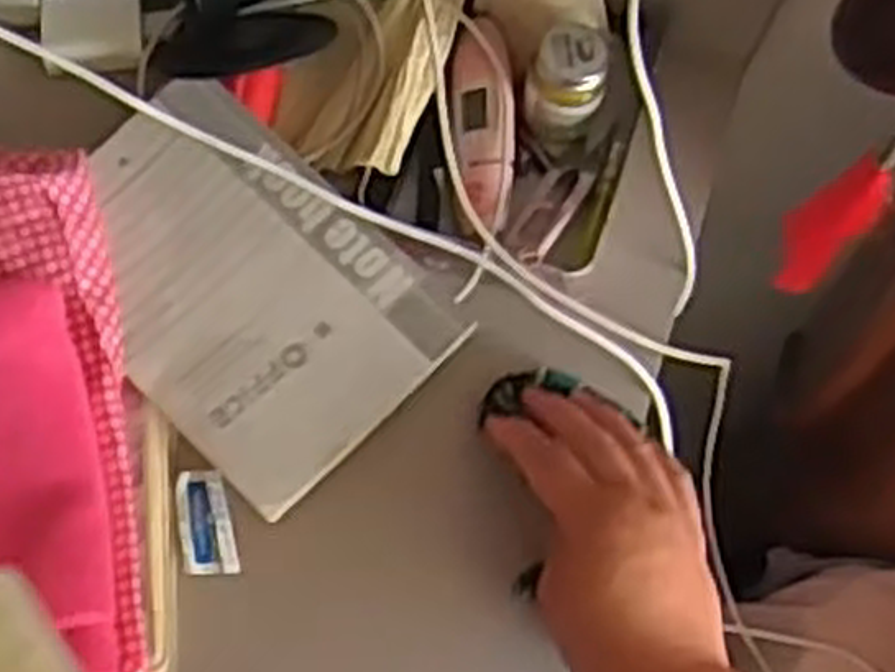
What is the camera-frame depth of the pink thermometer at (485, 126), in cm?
65.2
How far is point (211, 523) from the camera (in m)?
0.609
